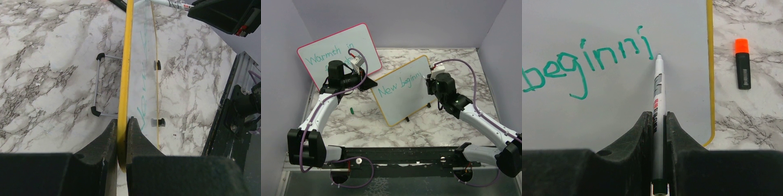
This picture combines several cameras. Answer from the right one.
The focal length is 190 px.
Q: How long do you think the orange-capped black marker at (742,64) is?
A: 10.8 centimeters.
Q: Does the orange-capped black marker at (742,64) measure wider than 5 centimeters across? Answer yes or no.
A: No.
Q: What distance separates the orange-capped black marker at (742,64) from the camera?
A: 37.4 centimeters.
